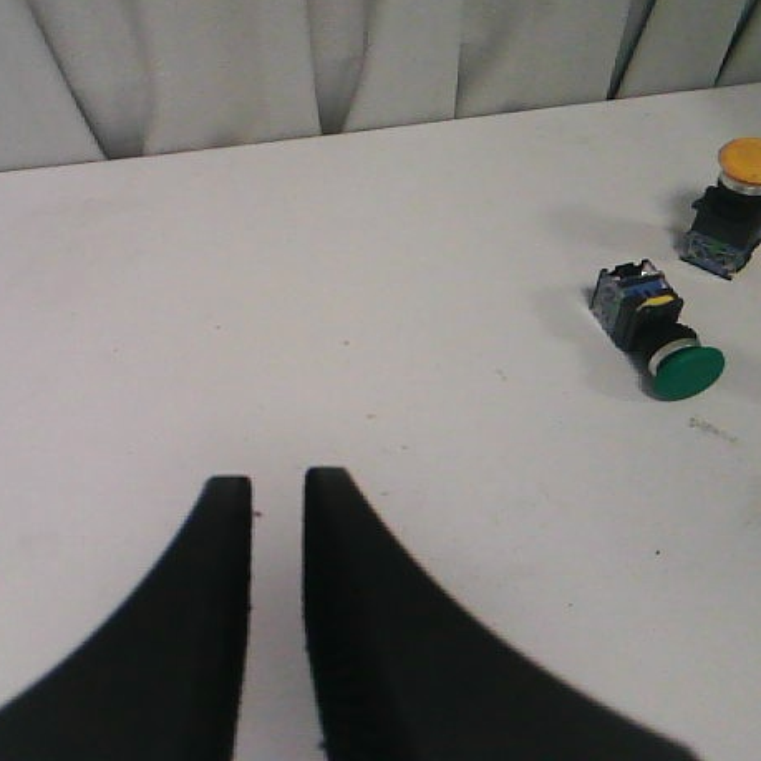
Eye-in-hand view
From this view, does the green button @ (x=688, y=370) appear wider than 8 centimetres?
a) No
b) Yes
a)

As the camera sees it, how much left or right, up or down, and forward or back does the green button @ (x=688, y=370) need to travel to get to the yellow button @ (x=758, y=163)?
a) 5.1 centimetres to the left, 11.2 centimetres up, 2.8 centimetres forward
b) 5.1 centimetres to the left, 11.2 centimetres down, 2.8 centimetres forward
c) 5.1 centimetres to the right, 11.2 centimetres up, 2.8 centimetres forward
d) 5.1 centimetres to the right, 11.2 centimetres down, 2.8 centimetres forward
c)

